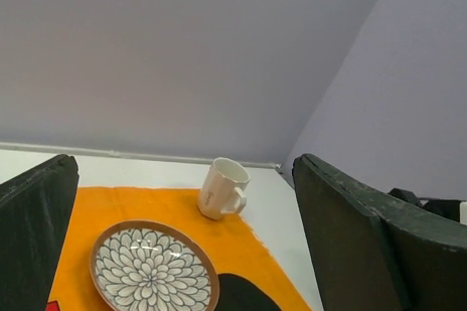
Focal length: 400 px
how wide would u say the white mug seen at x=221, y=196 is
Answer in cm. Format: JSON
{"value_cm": 9.1}
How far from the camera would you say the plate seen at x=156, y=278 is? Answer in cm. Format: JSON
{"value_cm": 61.4}
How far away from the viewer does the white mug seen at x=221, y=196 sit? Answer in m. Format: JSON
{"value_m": 0.784}
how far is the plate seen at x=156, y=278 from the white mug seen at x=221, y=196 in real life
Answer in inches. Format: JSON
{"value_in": 8.8}
